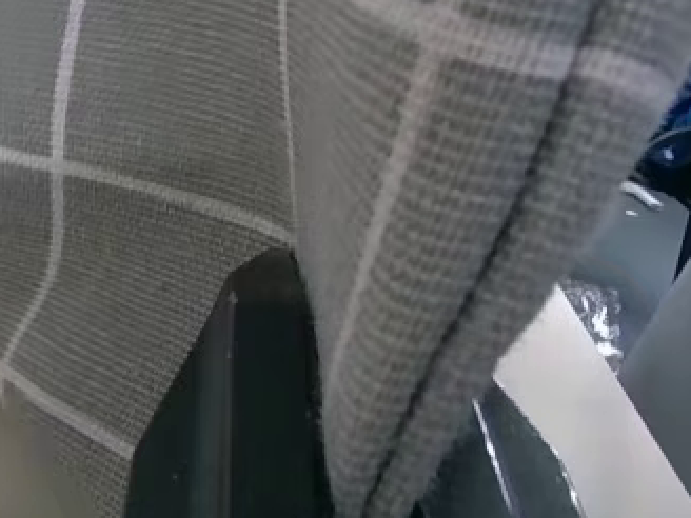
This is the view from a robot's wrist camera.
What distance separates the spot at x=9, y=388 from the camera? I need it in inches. 4.9 in.
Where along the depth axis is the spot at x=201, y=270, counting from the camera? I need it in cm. 10.3 cm.
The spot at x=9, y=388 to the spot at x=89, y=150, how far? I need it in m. 0.042 m.
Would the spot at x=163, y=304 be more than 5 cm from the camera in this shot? Yes.
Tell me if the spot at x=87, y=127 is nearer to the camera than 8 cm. No.
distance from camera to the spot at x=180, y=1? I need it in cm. 10.0 cm.
